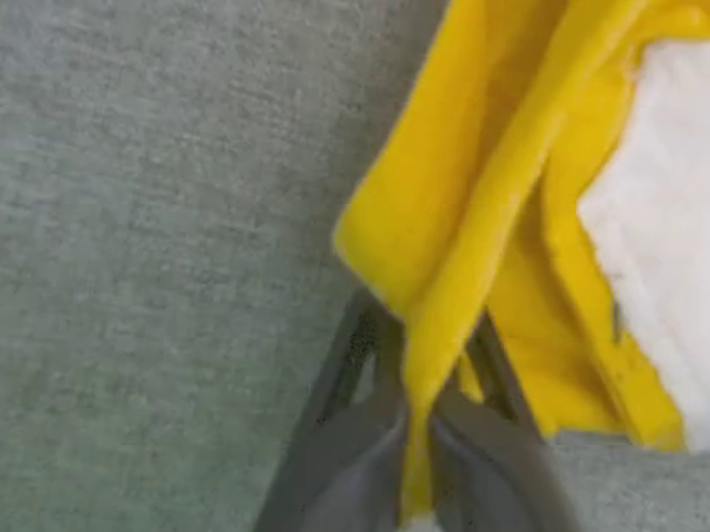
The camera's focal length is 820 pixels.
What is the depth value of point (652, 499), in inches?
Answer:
4.8 inches
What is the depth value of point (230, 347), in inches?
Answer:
4.2 inches
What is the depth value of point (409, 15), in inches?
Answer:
4.5 inches
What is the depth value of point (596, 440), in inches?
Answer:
4.7 inches
